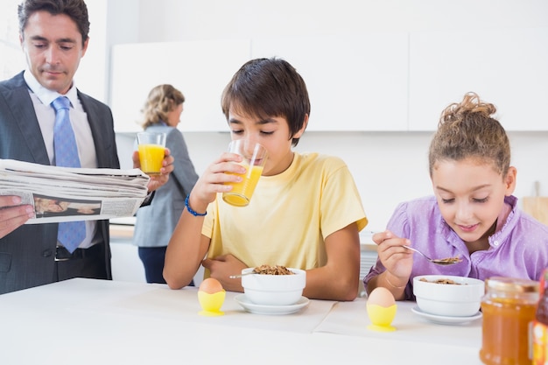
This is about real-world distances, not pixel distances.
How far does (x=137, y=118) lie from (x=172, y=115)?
0.64 metres

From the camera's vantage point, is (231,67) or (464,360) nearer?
(464,360)

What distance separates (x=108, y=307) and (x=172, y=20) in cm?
327

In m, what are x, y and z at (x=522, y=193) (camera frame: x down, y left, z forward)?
(0.07, -1.62, 3.31)

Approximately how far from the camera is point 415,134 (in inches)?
136

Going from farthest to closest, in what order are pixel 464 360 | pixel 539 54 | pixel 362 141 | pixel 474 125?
1. pixel 362 141
2. pixel 539 54
3. pixel 474 125
4. pixel 464 360

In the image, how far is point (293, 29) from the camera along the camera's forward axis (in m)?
3.70

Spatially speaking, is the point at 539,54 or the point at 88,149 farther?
the point at 539,54

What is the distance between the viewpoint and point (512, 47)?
3031 millimetres

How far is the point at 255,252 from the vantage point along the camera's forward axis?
1.42 meters

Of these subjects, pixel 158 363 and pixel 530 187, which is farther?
pixel 530 187

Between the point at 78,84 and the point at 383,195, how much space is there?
2.34 m

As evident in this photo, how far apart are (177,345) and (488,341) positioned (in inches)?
18.3

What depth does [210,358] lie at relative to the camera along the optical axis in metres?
0.76

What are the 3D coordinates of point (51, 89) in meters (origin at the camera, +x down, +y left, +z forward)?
(-0.29, 0.69, 1.58)

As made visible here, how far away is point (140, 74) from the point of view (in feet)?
11.8

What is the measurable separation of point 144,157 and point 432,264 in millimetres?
923

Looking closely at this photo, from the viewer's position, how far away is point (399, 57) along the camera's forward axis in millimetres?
3170

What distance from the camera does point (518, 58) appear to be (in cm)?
302

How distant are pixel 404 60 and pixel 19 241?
249 cm

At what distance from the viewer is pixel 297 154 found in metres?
1.52

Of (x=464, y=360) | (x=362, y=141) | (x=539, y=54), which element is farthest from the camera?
(x=362, y=141)

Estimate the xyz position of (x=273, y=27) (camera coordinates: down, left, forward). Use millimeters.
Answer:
(-1140, 3, 3738)
